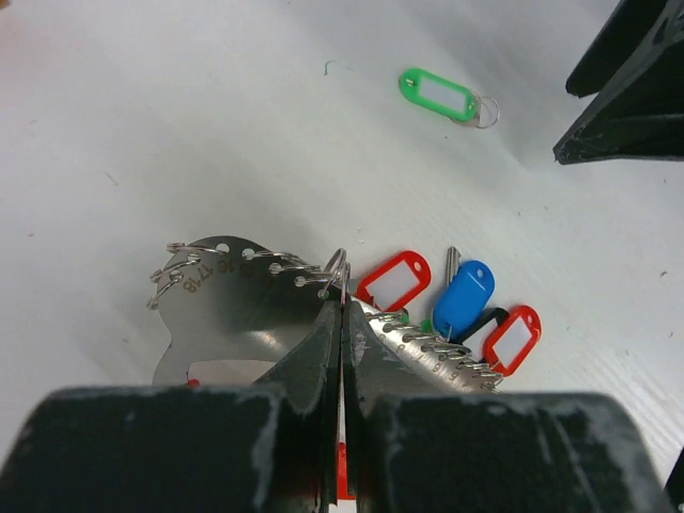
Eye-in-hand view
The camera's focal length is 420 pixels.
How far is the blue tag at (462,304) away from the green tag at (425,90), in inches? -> I'd say 4.8 in.
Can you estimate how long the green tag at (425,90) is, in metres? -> Roughly 0.050 m at its longest.
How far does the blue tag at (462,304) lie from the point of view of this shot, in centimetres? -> 20.9 cm from the camera.
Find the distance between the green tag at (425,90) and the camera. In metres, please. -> The green tag at (425,90) sits about 0.236 m away.
